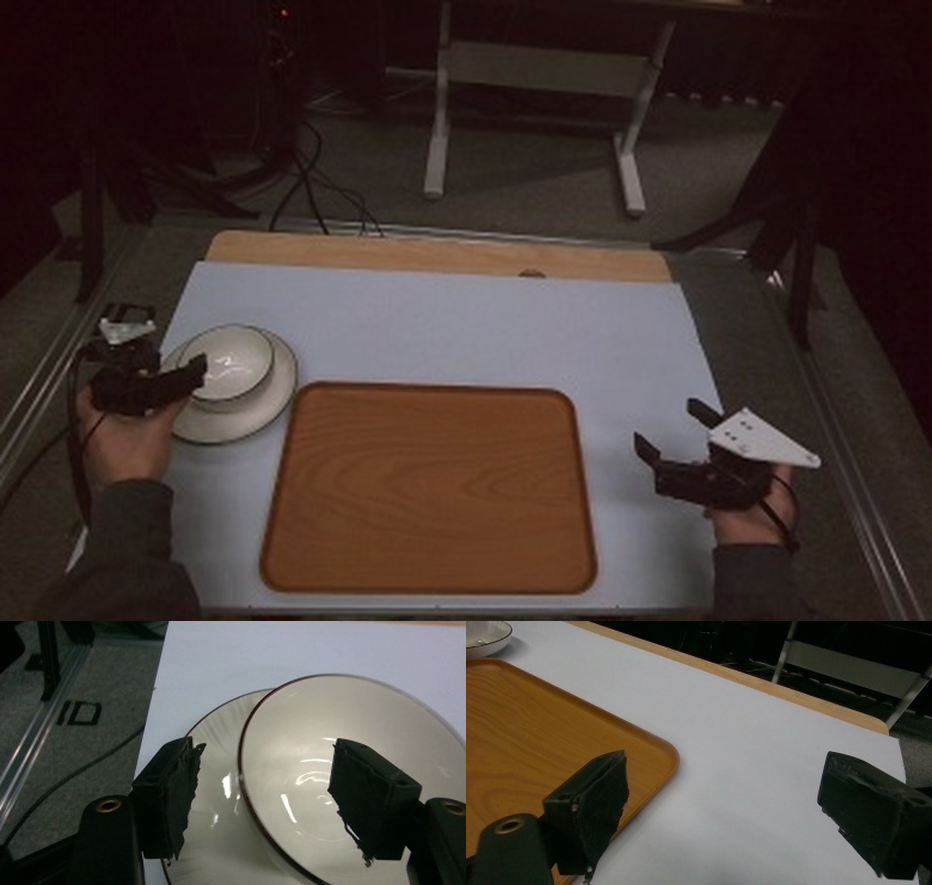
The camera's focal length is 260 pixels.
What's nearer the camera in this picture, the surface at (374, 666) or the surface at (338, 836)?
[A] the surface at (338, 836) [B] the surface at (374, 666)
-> A
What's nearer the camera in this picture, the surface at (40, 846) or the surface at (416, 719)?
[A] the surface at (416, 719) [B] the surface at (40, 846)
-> A
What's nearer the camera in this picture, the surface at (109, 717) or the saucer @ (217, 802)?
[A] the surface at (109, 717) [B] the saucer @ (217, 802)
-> B
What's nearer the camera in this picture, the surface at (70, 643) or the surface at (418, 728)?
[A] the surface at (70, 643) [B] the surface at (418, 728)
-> B
